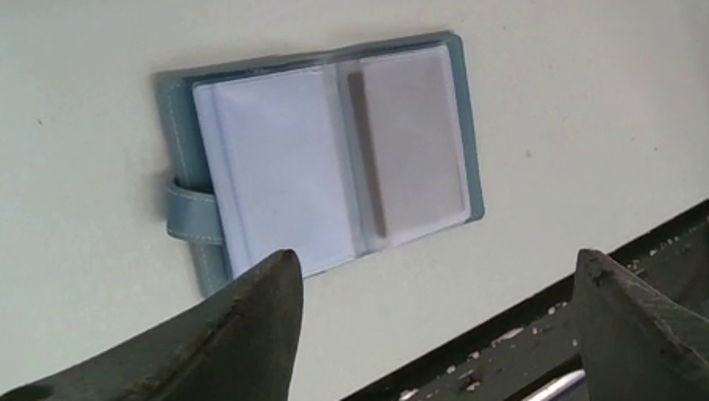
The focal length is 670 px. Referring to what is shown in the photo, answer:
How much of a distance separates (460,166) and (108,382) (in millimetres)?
296

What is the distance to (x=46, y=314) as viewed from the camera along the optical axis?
0.955 feet

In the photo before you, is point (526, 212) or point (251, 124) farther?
point (526, 212)

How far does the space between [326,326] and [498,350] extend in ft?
0.387

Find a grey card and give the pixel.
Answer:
[410,137]

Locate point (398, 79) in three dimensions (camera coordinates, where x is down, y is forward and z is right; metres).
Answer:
(-0.061, 0.338, 0.023)

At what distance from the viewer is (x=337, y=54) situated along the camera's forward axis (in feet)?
1.087

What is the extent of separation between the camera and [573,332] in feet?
1.417

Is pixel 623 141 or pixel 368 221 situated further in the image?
pixel 623 141

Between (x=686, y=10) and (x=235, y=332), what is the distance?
0.450 m

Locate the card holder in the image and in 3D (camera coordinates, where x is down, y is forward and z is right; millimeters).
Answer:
(326, 157), at (-21, 324, -12)

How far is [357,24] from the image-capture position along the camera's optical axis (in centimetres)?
33.5

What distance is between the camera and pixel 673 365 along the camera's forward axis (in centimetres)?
8.1

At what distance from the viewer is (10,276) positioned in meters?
0.283

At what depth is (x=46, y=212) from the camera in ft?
0.937

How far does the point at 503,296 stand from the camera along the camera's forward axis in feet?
1.319

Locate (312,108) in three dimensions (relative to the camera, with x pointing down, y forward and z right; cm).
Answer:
(-4.3, 31.8, -1.9)

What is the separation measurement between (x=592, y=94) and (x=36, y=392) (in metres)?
0.392

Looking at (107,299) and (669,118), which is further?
(669,118)
